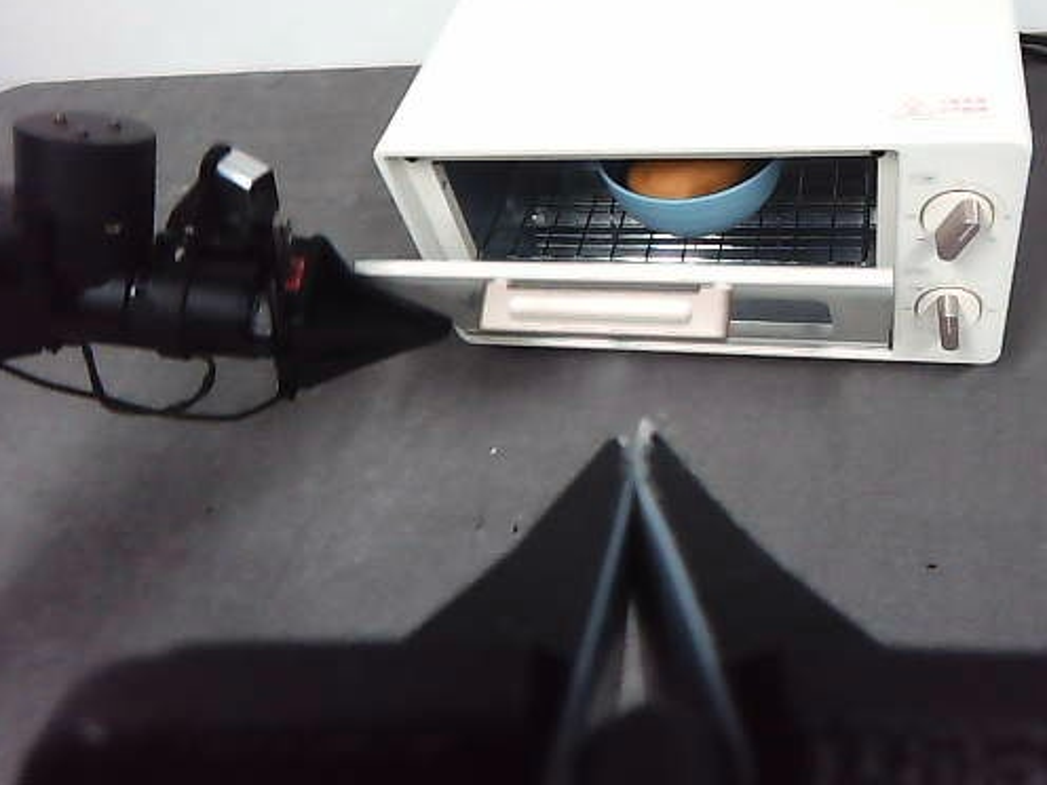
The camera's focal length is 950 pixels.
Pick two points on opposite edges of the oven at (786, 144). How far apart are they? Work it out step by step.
Actual size ≈ 35.3 cm
Edge pixels: (386, 127), (1032, 155)
Size in the image = sqrt((1032 - 386)^2 + (155 - 127)^2) = 647 px
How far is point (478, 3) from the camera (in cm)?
64.2
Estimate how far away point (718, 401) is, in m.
0.637
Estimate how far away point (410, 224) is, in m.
0.587
